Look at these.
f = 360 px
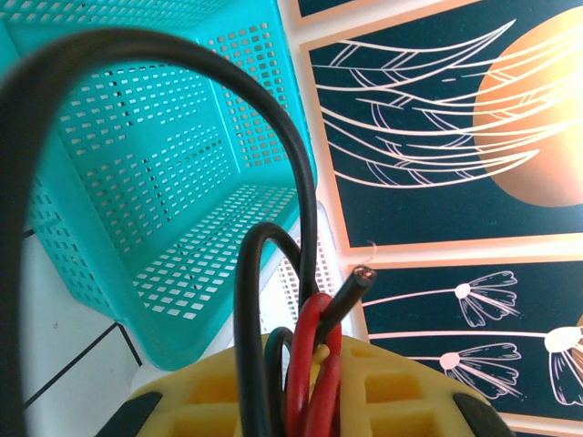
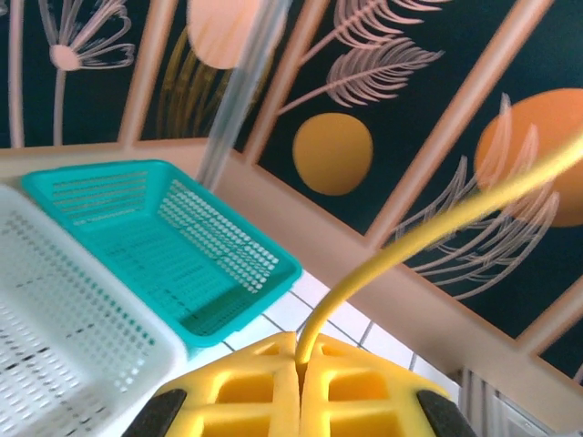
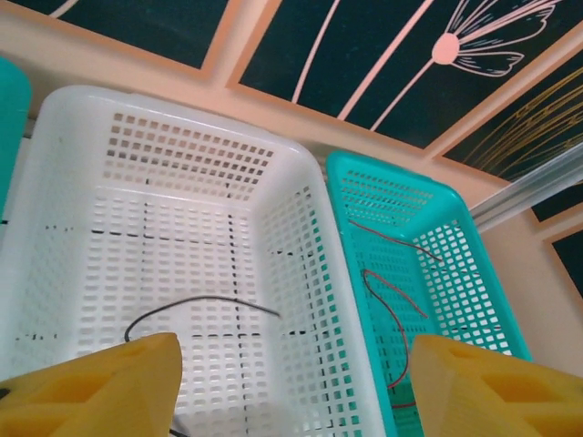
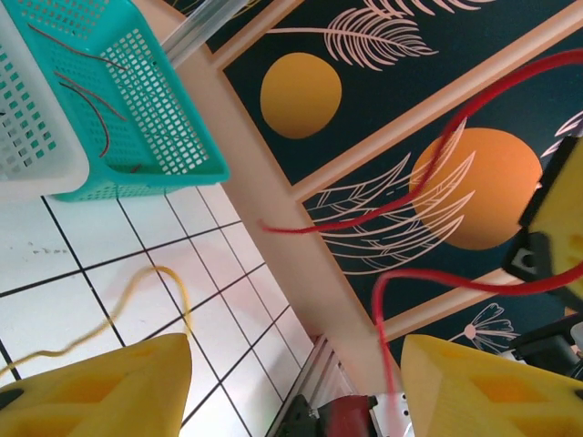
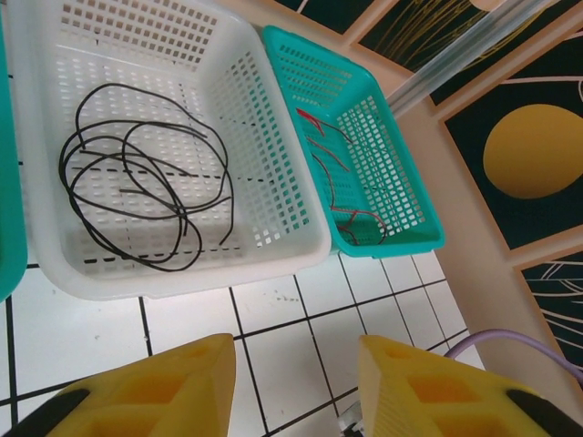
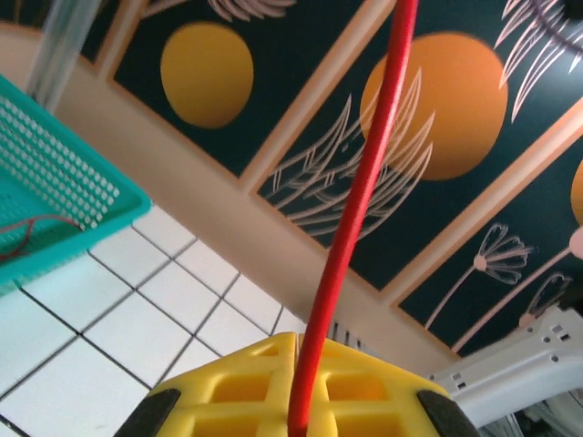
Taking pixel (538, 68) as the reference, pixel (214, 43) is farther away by 8.7 cm.
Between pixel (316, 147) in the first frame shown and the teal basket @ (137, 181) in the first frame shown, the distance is 28.8 cm.
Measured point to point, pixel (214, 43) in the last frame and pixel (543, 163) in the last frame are 58.3 cm apart.
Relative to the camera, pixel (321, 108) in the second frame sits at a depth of 76.1 cm.
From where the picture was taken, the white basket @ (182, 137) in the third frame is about 35.9 cm away.
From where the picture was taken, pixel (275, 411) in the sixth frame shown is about 5.8 cm away.
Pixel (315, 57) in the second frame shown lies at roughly 73.9 cm from the camera.
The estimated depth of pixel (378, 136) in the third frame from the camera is 50.9 cm.
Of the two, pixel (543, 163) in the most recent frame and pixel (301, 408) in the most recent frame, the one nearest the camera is pixel (301, 408) in the most recent frame.
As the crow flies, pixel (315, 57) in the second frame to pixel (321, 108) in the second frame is 10.2 cm.
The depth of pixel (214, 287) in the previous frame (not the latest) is 28.2 cm.
